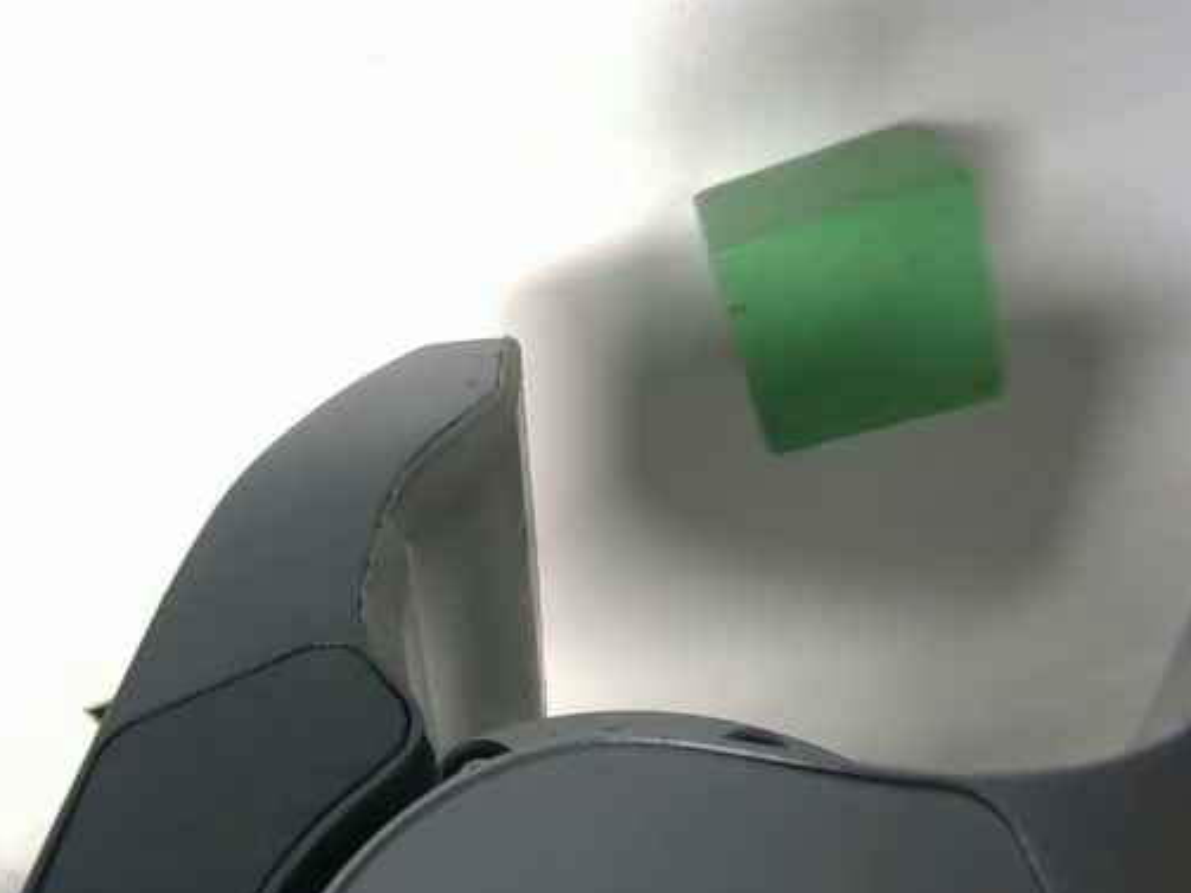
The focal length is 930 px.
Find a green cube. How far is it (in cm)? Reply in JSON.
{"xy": [855, 285], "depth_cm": 14.6}
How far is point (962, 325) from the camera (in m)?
0.15
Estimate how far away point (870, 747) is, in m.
0.24
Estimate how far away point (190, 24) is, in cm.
17.5
